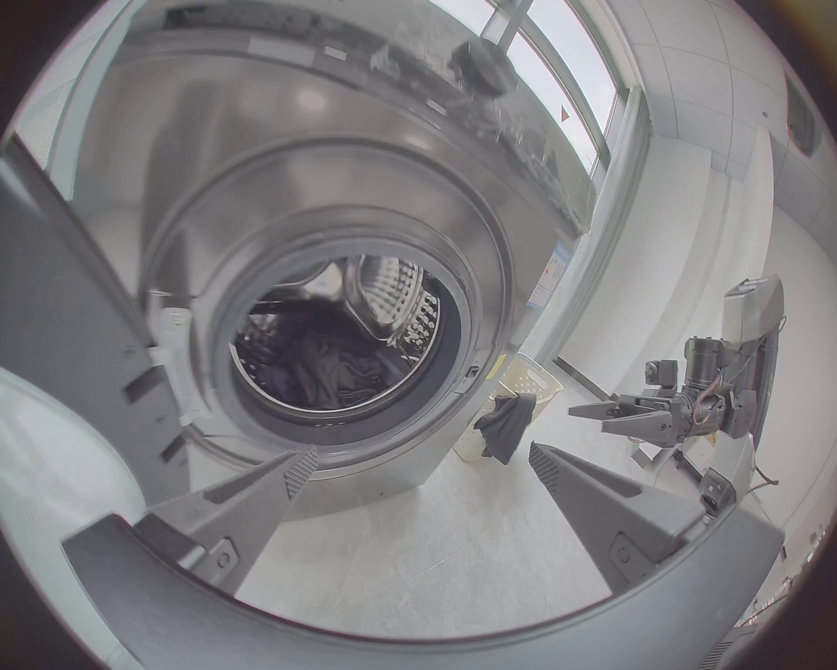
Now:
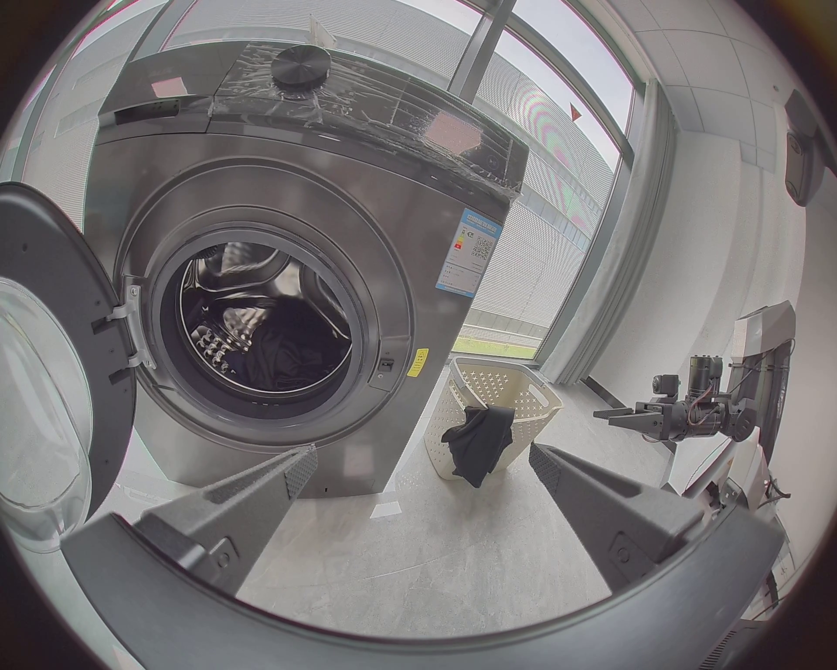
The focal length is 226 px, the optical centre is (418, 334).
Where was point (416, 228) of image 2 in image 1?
[529, 256]
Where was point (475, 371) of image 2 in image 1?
hidden
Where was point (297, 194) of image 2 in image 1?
[454, 210]
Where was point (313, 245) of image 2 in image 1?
[455, 267]
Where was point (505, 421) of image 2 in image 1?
[530, 406]
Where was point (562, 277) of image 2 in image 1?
hidden
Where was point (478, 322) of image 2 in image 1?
hidden
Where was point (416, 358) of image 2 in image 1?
[496, 363]
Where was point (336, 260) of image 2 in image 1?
[467, 281]
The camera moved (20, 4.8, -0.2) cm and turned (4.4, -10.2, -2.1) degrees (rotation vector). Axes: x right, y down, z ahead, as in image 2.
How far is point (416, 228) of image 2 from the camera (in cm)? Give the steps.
Match in image 1: (529, 256)
Lens distortion: too large to triangulate
Depth by eye ≈ 25.0 cm
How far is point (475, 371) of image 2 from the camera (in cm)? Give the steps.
Match in image 1: hidden, so can't triangulate
Depth by eye ≈ 77.3 cm
